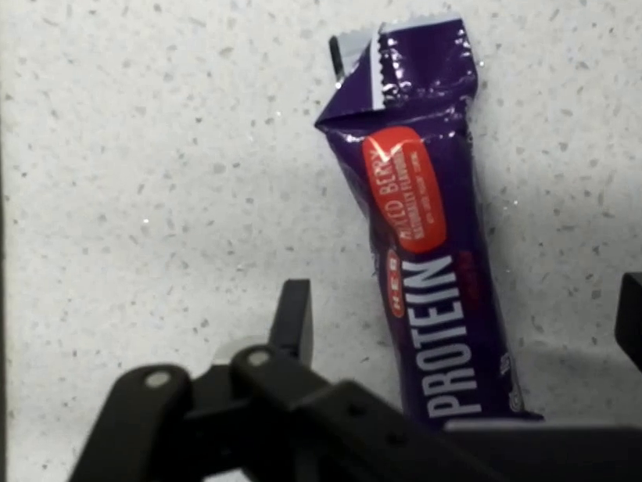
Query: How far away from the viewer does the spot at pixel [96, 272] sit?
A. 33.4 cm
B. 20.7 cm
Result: B.
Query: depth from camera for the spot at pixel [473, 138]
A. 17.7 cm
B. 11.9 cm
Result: A.
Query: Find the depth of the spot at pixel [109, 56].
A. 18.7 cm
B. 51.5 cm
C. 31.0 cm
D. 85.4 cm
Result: A.
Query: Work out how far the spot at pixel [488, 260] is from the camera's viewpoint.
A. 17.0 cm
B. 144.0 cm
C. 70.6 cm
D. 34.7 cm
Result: A.
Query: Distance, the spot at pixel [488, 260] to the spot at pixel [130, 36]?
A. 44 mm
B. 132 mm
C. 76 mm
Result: B.
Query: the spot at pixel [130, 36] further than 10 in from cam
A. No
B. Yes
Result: A.
